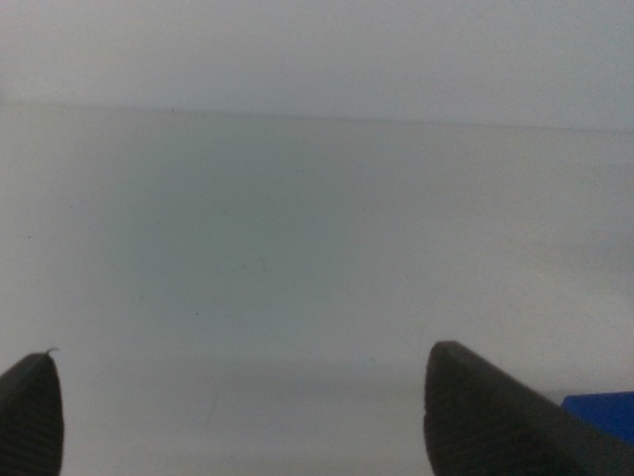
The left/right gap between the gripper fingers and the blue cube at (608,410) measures 162 millimeters right.
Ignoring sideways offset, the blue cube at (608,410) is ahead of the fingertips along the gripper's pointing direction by 112 millimeters.
